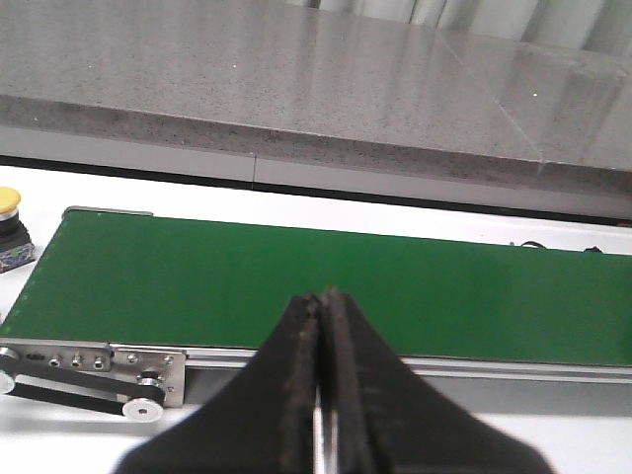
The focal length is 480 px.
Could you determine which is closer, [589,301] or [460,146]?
[589,301]

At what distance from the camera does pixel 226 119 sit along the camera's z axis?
58.3cm

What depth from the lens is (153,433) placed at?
369mm

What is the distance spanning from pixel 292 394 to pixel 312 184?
1.926 ft

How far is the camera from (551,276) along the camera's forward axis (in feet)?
1.580

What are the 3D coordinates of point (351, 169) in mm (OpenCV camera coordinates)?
(45, -60, 634)

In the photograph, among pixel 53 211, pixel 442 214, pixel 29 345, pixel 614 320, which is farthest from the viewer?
pixel 442 214

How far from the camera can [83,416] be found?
0.369 metres

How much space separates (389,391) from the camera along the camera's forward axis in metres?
0.072

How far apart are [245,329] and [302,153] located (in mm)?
292

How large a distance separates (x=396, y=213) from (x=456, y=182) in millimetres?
92

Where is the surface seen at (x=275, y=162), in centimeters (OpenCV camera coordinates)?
(-5.4, -6.8, 62.6)

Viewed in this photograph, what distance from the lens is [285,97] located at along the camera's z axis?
671mm

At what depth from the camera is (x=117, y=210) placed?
1.502 feet

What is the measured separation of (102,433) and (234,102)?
410mm

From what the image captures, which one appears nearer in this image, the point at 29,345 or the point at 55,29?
the point at 29,345

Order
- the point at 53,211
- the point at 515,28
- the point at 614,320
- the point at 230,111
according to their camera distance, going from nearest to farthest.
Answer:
the point at 614,320, the point at 53,211, the point at 230,111, the point at 515,28

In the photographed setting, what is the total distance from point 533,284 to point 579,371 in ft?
0.302

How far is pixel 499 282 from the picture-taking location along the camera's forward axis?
46.1 centimetres

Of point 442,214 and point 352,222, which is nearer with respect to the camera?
point 352,222

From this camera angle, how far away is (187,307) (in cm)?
37.9

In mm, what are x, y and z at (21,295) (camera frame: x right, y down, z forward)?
(-220, 60, 364)

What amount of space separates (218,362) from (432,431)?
1.058ft
